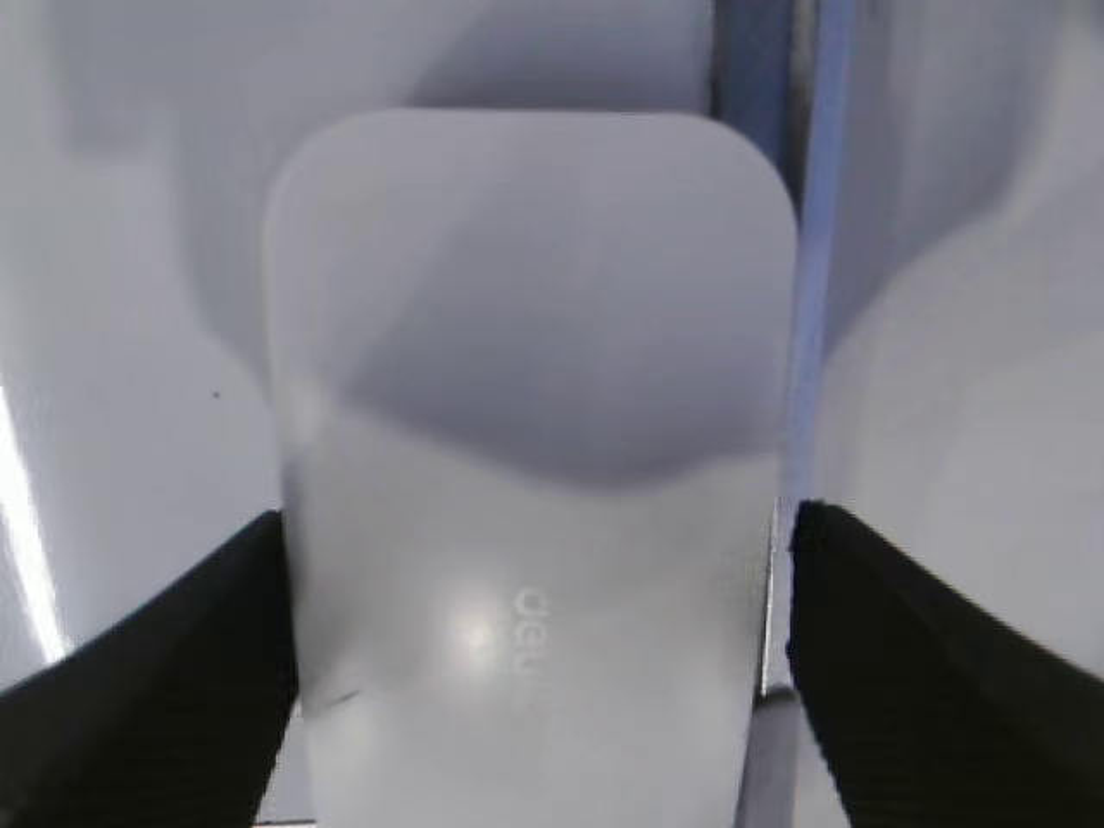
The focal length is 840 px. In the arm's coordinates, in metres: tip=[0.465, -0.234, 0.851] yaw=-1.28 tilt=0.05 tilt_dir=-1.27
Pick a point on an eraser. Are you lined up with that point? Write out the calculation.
Eraser: pixel (526, 466)
Where the gripper would land: (547, 560)
Gap right in the image ~ -0.004 m
Gap up in the image ~ 0.023 m
Image right, in the arm's axes = (cos(yaw), sin(yaw)) = (cos(-1.28), sin(-1.28)) = (0.287, -0.958)
Image up, in the arm's axes = (-sin(yaw), cos(yaw)) = (0.958, 0.287)
Move = gap right * image right + gap up * image up = -0.004 * (0.287, -0.958) + 0.023 * (0.958, 0.287) = (0.021, 0.010) m
New position = tip + move = (0.465, -0.234) + (0.021, 0.010) = (0.486, -0.224) m
Length of the move = sqrt(0.021**2 + 0.010**2) = 0.023 m
Lined up (within 0.02 m)? 0.023 >= 0.02, so no
